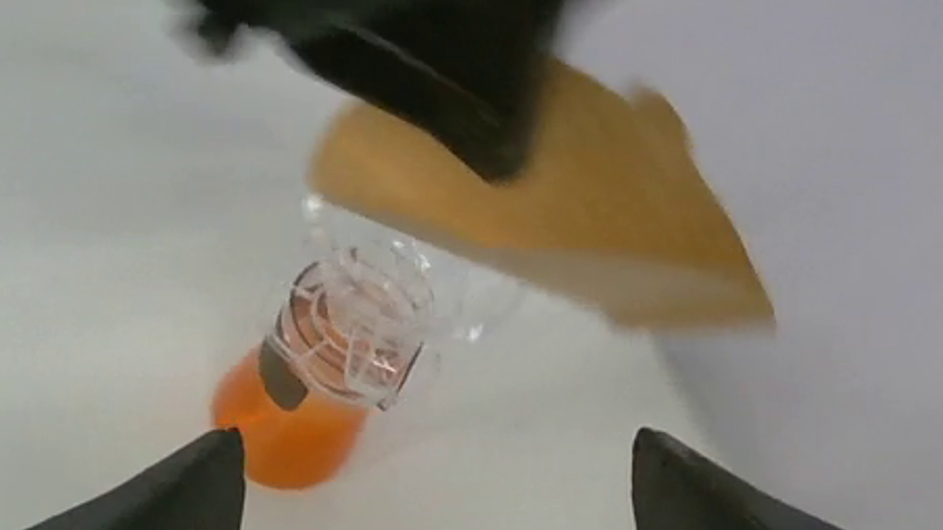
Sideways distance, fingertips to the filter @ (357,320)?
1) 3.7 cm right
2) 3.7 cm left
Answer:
2
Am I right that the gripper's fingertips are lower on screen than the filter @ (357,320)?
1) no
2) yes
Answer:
2
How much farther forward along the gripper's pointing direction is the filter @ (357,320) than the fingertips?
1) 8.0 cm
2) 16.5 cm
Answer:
2
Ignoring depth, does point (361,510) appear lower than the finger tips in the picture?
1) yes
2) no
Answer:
1
